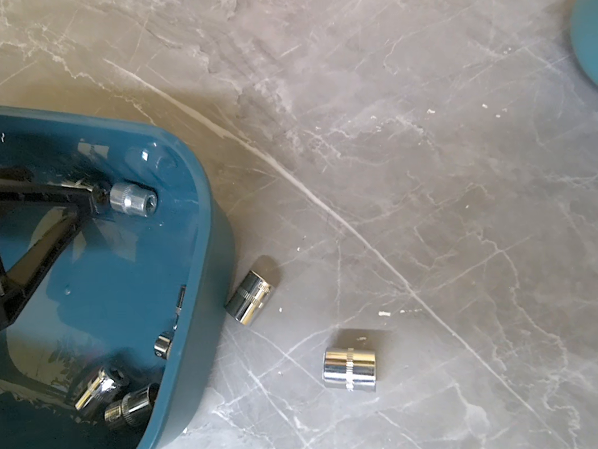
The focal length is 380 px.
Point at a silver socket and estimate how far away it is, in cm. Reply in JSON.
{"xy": [132, 199], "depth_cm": 23.8}
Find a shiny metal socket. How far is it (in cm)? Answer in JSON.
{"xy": [348, 365], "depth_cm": 19.3}
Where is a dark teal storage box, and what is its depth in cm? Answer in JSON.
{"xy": [72, 327], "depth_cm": 24.8}
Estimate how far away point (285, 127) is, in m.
0.245
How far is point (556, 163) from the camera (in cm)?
20.6
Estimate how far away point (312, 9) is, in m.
0.259
